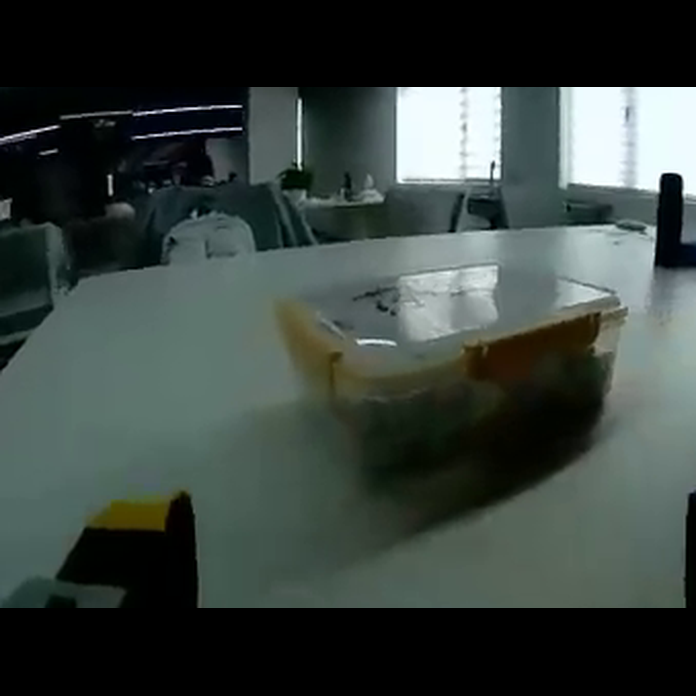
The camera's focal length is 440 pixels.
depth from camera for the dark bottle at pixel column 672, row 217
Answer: 73.3 centimetres
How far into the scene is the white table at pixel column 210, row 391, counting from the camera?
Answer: 37.9 centimetres
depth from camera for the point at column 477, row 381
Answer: 22.6 centimetres
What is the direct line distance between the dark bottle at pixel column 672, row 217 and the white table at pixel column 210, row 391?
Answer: 96.0 centimetres
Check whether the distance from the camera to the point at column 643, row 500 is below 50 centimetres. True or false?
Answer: true
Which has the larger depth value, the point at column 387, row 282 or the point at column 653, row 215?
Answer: the point at column 653, row 215
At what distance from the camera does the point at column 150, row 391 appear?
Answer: 38.2 centimetres
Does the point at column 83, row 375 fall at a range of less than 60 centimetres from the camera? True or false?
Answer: true
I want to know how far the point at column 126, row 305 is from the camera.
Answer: 67.9 centimetres
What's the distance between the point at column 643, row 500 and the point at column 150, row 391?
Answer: 40.0 centimetres
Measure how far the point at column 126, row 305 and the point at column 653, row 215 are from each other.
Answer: 264.7 centimetres
